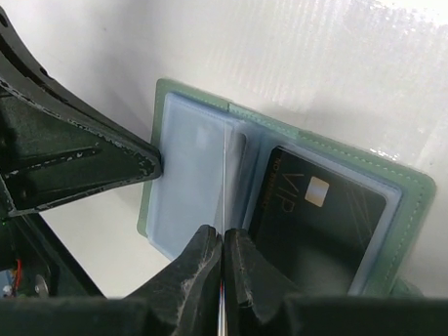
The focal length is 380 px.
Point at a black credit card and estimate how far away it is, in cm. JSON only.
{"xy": [315, 218], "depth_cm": 16.1}
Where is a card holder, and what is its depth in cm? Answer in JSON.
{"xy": [216, 145], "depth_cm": 18.5}
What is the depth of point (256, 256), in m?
0.103
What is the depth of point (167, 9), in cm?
20.0
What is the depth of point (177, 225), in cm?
21.5
